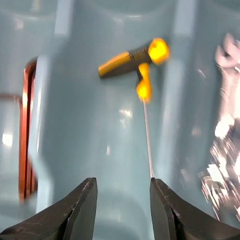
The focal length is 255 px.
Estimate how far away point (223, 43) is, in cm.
25.1
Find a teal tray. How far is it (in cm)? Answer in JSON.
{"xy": [111, 142], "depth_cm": 28.1}
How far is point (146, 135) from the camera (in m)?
0.269
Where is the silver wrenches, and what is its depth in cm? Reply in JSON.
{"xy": [237, 123], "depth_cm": 24.7}
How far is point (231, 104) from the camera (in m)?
0.249
